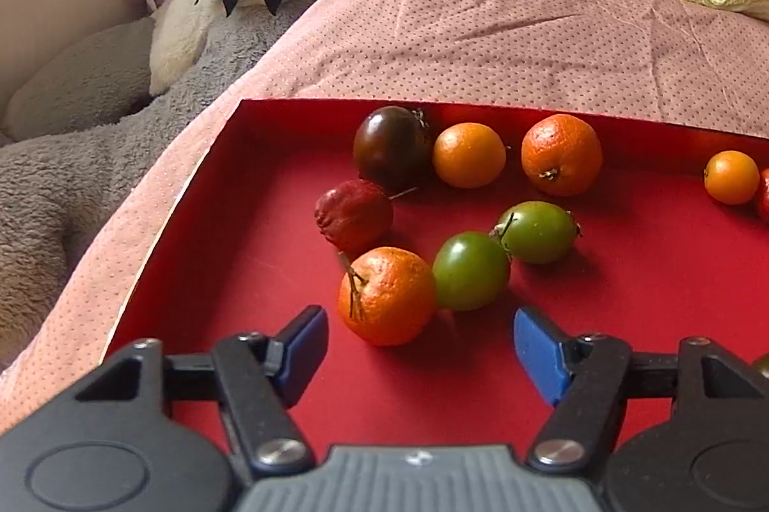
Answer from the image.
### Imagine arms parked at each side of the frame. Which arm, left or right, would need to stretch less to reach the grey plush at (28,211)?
Left.

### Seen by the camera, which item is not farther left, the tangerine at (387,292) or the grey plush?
The tangerine.

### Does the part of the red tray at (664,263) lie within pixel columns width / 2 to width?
Yes.

